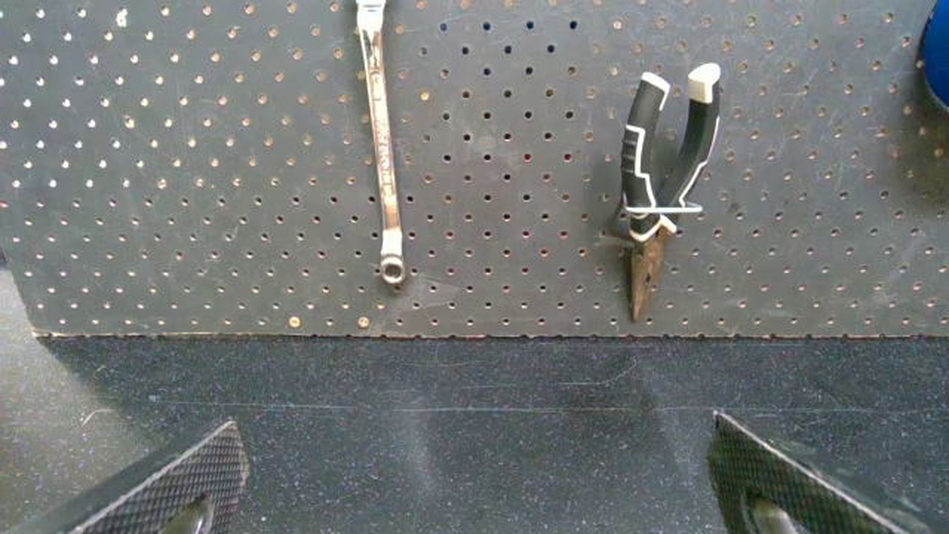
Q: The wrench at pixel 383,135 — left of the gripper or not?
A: yep
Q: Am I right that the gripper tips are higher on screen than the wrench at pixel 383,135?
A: nope
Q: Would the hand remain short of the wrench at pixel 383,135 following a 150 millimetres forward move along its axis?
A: yep
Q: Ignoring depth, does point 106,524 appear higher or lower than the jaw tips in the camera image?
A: lower
